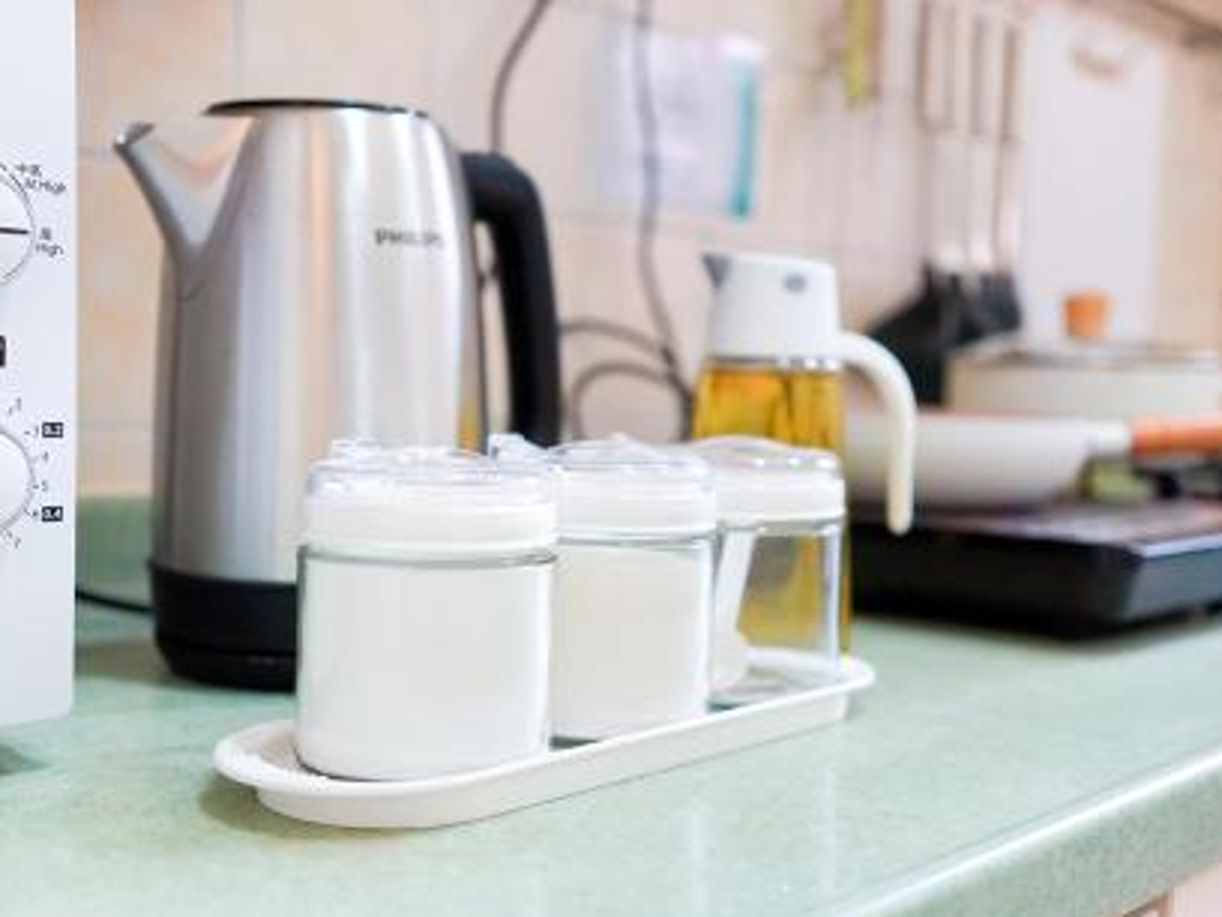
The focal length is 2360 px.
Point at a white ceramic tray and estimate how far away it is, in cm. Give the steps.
Pixel: (513, 780)
Edge pixels: (226, 774), (873, 678)
Apparent size = sqrt((873 - 226)^2 + (774 - 678)^2) = 654 px
True size: about 24.2 cm
Depth = focal length * true size / apparent size = 2360 * 24.2 / 654 = 87.3 cm
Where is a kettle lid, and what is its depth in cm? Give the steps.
Pixel: (304, 106)
Edge pixels: (211, 106), (426, 115)
Apparent size = sqrt((426 - 211)^2 + (115 - 106)^2) = 215 px
True size: about 9.2 cm
Depth = focal length * true size / apparent size = 2360 * 9.2 / 215 = 101.0 cm
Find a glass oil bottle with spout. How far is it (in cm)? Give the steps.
Pixel: (795, 409)
Edge pixels: (777, 256), (813, 636)
Apparent size = sqrt((813 - 777)^2 + (636 - 256)^2) = 382 px
True size: about 18.4 cm
Depth = focal length * true size / apparent size = 2360 * 18.4 / 382 = 113.7 cm
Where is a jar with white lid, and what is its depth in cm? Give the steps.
Pixel: (423, 612)
Edge pixels: (408, 777), (435, 451)
Apparent size = sqrt((435 - 408)^2 + (777 - 451)^2) = 327 px
True size: about 11.8 cm
Depth = focal length * true size / apparent size = 2360 * 11.8 / 327 = 85.2 cm
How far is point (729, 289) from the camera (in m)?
1.144
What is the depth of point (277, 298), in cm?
100.5
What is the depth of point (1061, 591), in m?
1.239
